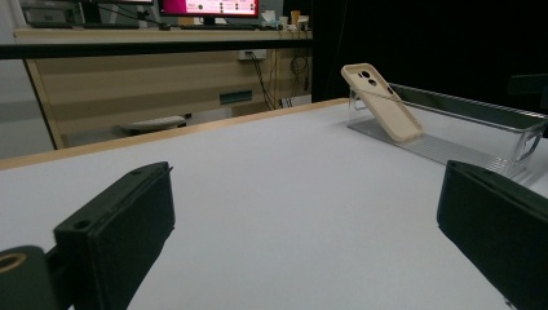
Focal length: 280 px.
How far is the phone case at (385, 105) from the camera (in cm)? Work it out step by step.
Physical span ≈ 16.9 cm
Edges: (352, 64), (411, 138)
Span in the image = √((411 - 352)² + (138 - 64)²) = 95 px
Distance from the camera = focal length · physical span / span in the image = 280 · 16.9 / 95 = 49.8 cm
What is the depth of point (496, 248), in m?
0.071
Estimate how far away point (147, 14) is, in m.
1.608
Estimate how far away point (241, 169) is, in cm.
36.0
